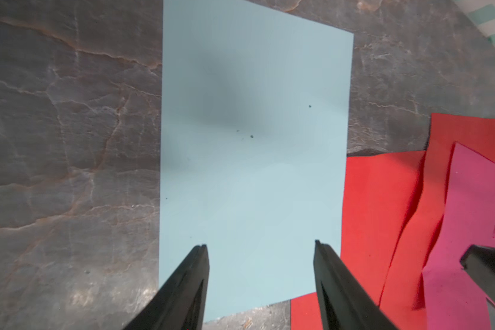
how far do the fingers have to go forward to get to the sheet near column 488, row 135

Estimated 18.2 centimeters.

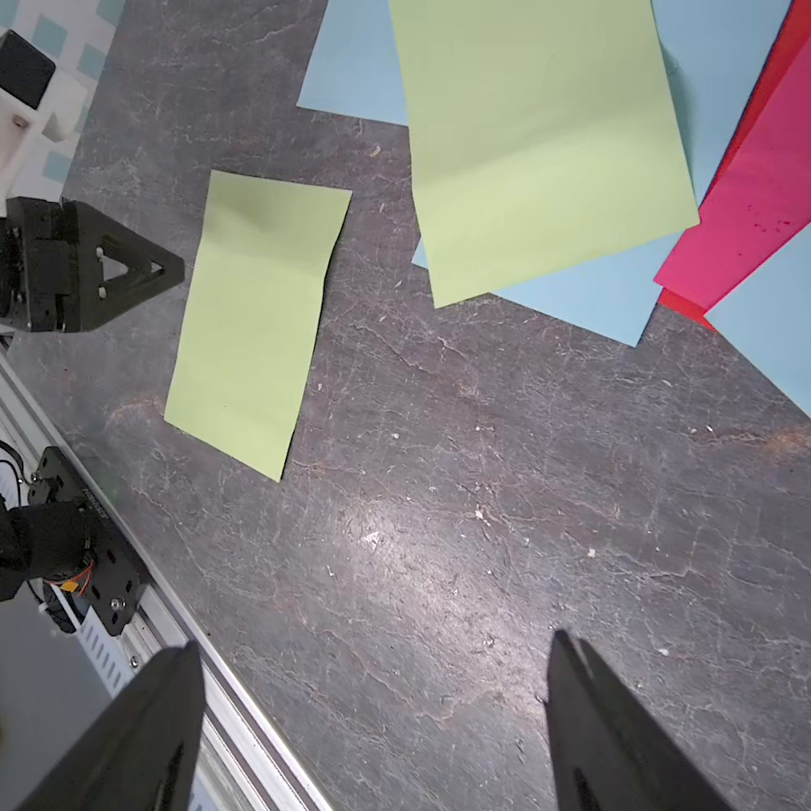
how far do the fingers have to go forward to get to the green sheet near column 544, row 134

Estimated 28.6 centimeters.

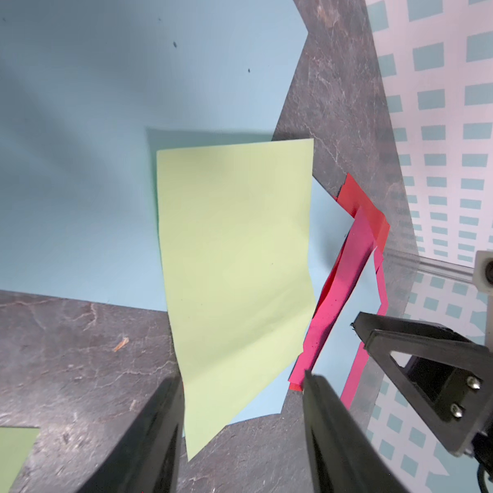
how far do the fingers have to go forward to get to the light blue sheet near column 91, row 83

Estimated 6.6 centimeters.

